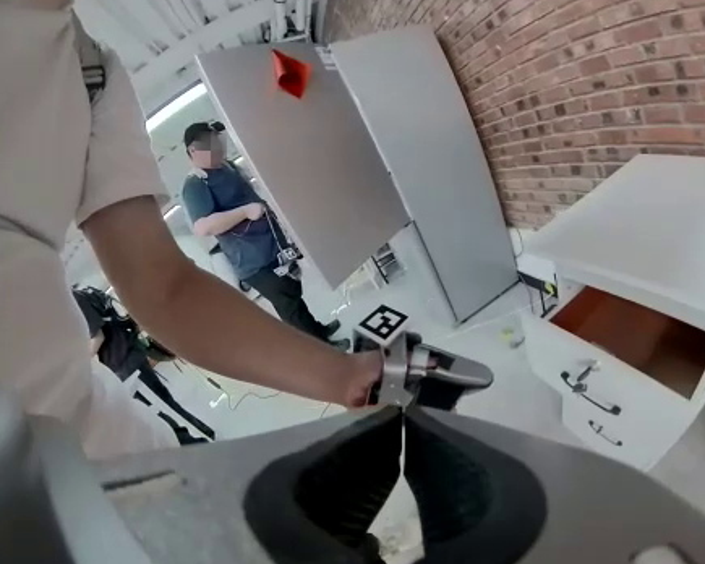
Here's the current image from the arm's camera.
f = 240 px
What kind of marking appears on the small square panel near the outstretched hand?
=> It bears a black-and-white pattern of blocks resembling a fiducial marker.
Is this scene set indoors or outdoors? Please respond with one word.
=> Indoors
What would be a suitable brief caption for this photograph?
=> Gripper's view of a workspace with two people
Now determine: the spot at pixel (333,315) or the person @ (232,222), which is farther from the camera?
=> the spot at pixel (333,315)
